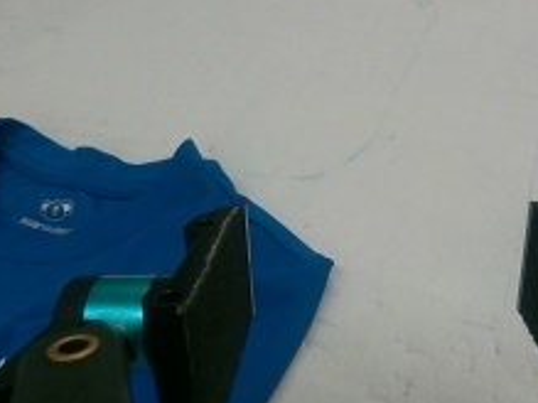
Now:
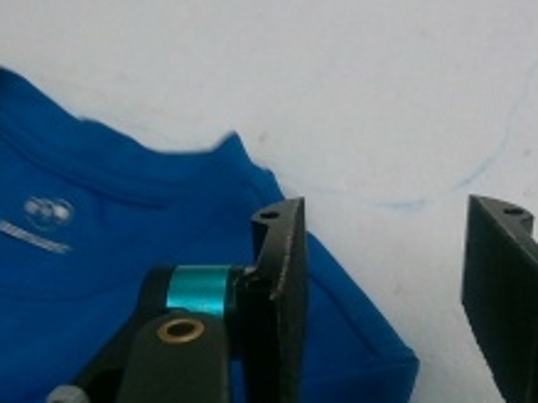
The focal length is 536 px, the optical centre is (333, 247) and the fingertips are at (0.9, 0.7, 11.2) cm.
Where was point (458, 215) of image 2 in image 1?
[347, 178]
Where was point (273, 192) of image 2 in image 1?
[221, 175]
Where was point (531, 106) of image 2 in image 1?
[396, 111]
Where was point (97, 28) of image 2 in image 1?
[82, 92]
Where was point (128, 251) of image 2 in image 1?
[118, 223]
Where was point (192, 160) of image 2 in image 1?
[160, 166]
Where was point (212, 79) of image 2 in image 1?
[173, 116]
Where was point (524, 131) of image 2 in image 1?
[391, 125]
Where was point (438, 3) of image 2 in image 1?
[333, 54]
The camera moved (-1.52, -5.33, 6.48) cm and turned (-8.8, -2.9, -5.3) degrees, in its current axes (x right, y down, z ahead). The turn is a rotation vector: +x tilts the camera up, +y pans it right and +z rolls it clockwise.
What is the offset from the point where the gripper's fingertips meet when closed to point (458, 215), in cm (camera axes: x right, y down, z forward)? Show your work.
In image 1: (347, 178)
Lens distortion: small
Without the rotation = (347, 178) rotated by (8.8, 2.9, 5.3) degrees = (386, 95)
Parallax in y = 95 - 215 = -120 px
Pixels from centre = 95 - 247 = -152 px
Depth = (focal length × move down - pixels from centre × move ahead) / parallax = (536 × (-5.33) - (-152) × 6.48) / (-120) = (-2856.88 - (-984.96)) / (-120) = -1871.92 / (-120) = 15.6 cm
Right of the camera = (x - centre x) × depth / focal length = (458 - 333) × 15.6 / 536 = 3.6 cm
Down from the camera = (y - centre y) × depth / focal length = (215 - 247) × 15.6 / 536 = -0.9 cm
From the fingertips = (right, down, depth) - fingertips = (3.6, -0.9, 15.6) - (0.9, 0.7, 11.2) = (2.7, -1.6, 4.4) cm
Between the fingers? no
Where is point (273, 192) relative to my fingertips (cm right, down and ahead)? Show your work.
In image 1: (221, 175)
Lens distortion: small
Without the rotation = (221, 175) rotated by (8.8, 2.9, 5.3) degrees = (257, 81)
Parallax in y = 81 - 192 = -111 px
Pixels from centre = 81 - 247 = -166 px
Depth = (focal length × move down - pixels from centre × move ahead) / parallax = (536 × (-5.33) - (-166) × 6.48) / (-111) = (-2856.88 - (-1075.68)) / (-111) = -1781.2 / (-111) = 16.0 cm
Right of the camera = (x - centre x) × depth / focal length = (273 - 333) × 16.0 / 536 = -1.8 cm
Down from the camera = (y - centre y) × depth / focal length = (192 - 247) × 16.0 / 536 = -1.6 cm
From the fingertips = (right, down, depth) - fingertips = (-1.8, -1.6, 16.0) - (0.9, 0.7, 11.2) = (-2.7, -2.3, 4.8) cm
Between the fingers? no
